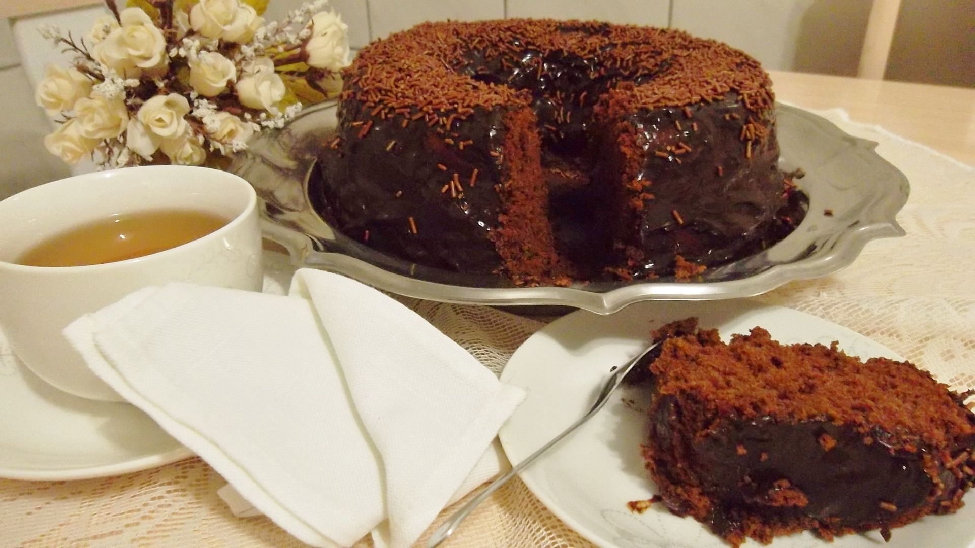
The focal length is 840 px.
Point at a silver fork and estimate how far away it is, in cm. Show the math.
Location: (537, 453)
Opposite edges: (426, 547), (658, 344)
Size in pixels = √((658 − 426)² + (547 − 344)²) = 308 px
True size ≈ 11.0 cm
Depth = focal length × true size / size in pixels = 840 × 11.0 / 308 = 30.0 cm
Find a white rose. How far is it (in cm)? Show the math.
Location: (133, 46)
Opposite edges: (97, 61), (162, 32)
Size in pixels = √((162 − 97)² + (61 − 32)²) = 71 px
True size ≈ 3.9 cm
Depth = focal length × true size / size in pixels = 840 × 3.9 / 71 = 46.1 cm
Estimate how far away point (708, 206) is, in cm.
42.0
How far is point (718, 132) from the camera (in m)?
0.417
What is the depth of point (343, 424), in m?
0.309
